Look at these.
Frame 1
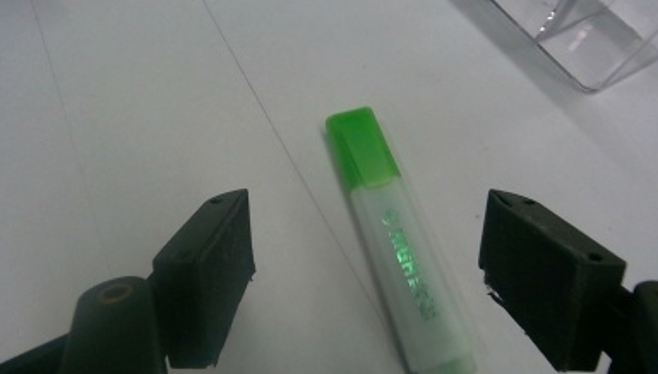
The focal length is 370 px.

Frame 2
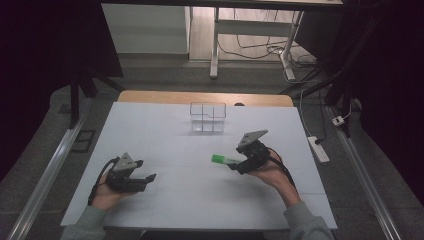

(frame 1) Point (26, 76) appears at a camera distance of 0.203 metres.
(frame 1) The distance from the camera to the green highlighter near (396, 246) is 0.149 metres.
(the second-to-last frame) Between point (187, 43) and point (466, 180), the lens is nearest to point (466, 180).
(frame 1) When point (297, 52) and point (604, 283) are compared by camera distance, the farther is point (297, 52).
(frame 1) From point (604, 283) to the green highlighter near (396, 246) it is 0.086 metres.
